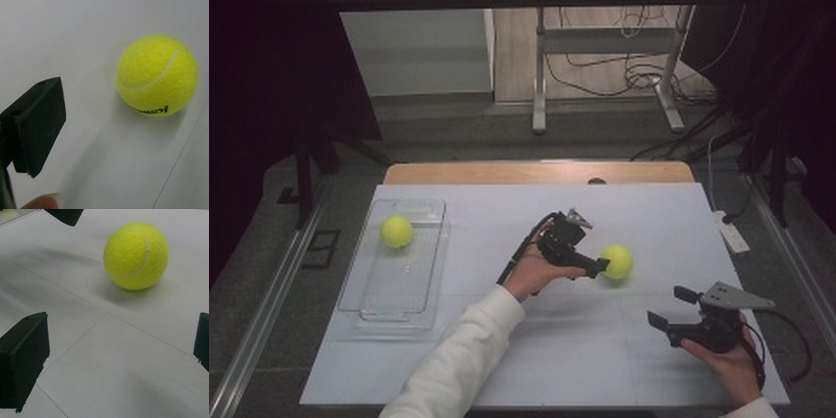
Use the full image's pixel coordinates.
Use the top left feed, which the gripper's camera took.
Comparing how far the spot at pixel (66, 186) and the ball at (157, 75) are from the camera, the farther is the spot at pixel (66, 186).
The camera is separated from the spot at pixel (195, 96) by 189 mm.
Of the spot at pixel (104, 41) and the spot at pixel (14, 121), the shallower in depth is the spot at pixel (14, 121).
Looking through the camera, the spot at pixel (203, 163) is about 159 mm away.
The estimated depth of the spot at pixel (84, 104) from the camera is 178 mm.
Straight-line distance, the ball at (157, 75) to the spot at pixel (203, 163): 95 mm.
